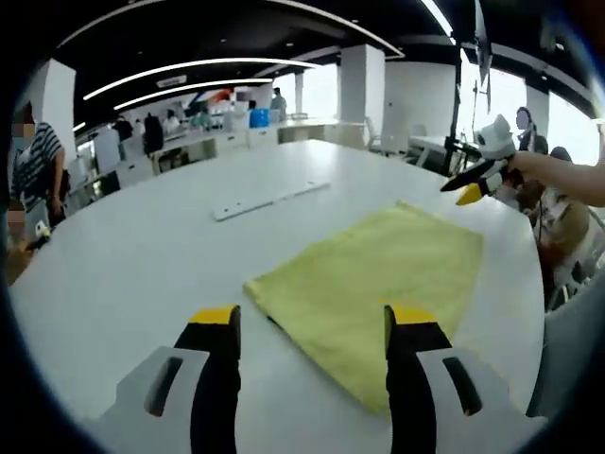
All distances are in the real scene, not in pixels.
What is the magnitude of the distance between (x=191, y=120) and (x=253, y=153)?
508.0 centimetres

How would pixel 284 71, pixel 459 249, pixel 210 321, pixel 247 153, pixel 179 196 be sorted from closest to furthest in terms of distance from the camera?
pixel 210 321 → pixel 459 249 → pixel 179 196 → pixel 247 153 → pixel 284 71

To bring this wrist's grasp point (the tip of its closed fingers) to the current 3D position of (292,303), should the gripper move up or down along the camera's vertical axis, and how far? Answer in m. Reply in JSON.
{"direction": "down", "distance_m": 0.035}

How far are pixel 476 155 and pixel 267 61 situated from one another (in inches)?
206.47

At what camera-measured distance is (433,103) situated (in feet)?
10.13

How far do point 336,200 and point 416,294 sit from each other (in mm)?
269

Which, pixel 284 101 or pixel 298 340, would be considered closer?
pixel 298 340

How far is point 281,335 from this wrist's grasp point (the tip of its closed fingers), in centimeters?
8.6

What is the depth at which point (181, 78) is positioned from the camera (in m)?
3.29

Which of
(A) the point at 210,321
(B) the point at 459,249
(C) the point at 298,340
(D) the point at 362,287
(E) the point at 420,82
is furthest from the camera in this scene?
(E) the point at 420,82

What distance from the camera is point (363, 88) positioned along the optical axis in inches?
127.22

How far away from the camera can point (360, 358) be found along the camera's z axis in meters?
0.15

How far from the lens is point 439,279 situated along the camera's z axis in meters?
0.22

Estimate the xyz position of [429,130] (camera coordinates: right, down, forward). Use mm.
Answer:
(2548, -2006, 3409)

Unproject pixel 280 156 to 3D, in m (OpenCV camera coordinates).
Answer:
(-0.124, -0.271, 0.772)

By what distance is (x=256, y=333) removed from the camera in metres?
0.18

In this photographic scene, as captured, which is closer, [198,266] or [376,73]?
[198,266]

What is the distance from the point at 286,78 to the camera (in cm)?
503.1

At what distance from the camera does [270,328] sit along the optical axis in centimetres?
18.3

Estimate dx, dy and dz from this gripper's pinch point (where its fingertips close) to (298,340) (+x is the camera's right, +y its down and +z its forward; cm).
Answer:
(-0.9, 6.1, 4.2)

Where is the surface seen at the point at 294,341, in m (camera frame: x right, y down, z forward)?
(-0.016, 0.115, 0.170)

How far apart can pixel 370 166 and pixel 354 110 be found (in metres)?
3.75

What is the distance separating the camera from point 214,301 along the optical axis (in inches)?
8.10

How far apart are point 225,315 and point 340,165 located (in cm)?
64.8

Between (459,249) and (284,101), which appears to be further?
(284,101)

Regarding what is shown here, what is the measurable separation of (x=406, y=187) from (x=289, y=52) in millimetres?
5263

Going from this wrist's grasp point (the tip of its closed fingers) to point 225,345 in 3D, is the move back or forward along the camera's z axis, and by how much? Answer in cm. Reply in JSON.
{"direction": "back", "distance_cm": 5.5}
